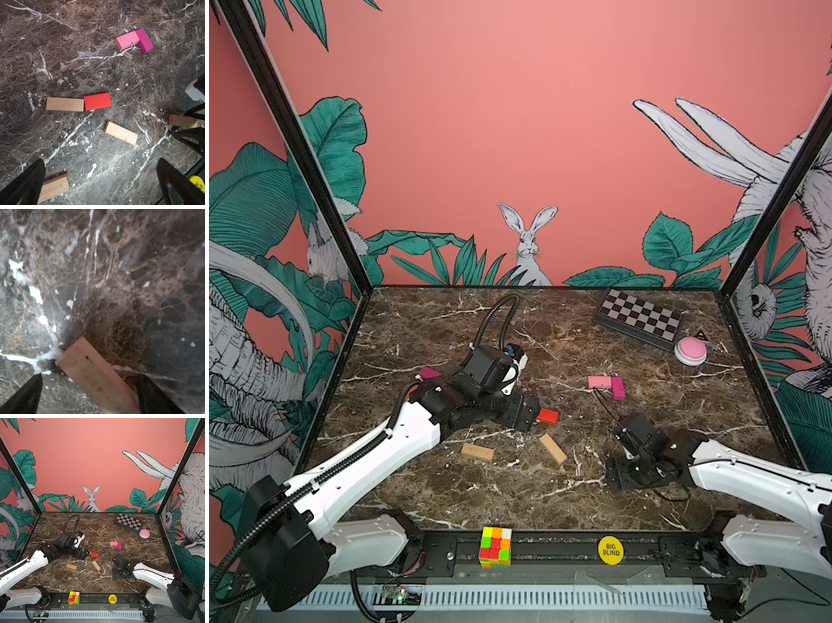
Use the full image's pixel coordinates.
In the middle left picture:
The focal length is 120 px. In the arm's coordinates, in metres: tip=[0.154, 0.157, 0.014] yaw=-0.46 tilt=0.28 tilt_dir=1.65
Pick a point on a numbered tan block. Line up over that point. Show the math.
Numbered tan block: at (96, 373)
Where the gripper would land: (89, 380)
Offset right in the picture ≈ 0.007 m
Offset up in the picture ≈ 0.011 m
Picture right, in the arm's axes = (cos(yaw), sin(yaw)) = (cos(-0.46), sin(-0.46)) = (0.896, -0.444)
Picture up, in the arm's axes = (-sin(yaw), cos(yaw)) = (0.444, 0.896)
Move = offset right * picture right + offset up * picture up = 0.007 * (0.896, -0.444) + 0.011 * (0.444, 0.896) = (0.011, 0.007) m
New position = tip + move = (0.154, 0.157) + (0.011, 0.007) = (0.165, 0.164) m
Length of the move = sqrt(0.011^2 + 0.007^2) = 0.013 m
Lined up already (within 0.02 m)? 0.013 < 0.02, so yes
